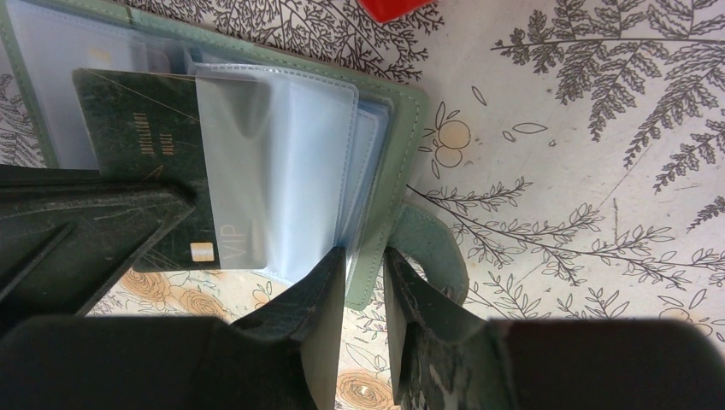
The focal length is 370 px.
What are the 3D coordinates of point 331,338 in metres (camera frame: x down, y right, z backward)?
(0.035, -0.009, -0.100)

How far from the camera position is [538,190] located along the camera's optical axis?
120mm

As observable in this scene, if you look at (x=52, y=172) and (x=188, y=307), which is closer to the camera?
(x=52, y=172)

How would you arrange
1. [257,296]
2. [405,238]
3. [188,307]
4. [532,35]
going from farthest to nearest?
[188,307] → [257,296] → [405,238] → [532,35]

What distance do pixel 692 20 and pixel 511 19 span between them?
4.1cm

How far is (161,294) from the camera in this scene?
0.213 metres

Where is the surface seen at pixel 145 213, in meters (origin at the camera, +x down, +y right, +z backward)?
(0.001, -0.079, -0.131)

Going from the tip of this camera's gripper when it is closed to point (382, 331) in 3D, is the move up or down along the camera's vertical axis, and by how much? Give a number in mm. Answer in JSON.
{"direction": "down", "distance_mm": 41}

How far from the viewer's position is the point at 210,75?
0.390ft

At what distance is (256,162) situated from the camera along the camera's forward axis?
13.4 centimetres

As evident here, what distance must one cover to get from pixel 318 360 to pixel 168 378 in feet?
0.161

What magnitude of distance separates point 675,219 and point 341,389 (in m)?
0.184

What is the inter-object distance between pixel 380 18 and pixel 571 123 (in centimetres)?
6.6

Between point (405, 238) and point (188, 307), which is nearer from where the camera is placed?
point (405, 238)

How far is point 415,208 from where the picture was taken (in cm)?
13.4

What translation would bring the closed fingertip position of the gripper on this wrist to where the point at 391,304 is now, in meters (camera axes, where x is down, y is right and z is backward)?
(0.012, 0.009, 0.033)

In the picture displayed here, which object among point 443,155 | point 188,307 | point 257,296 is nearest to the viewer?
point 443,155

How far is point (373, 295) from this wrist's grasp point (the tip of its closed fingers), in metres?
0.027

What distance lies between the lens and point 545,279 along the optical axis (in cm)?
13.8

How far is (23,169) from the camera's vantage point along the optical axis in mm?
123

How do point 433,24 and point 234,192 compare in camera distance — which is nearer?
point 433,24

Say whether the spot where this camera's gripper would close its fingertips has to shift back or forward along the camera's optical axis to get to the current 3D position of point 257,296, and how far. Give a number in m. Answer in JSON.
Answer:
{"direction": "forward", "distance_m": 0.041}

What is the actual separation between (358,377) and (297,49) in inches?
6.73

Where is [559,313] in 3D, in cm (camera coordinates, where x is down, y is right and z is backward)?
(4.1, 7.6, -14.5)

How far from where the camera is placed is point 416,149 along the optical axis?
123 mm

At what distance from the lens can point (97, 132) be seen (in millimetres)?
126
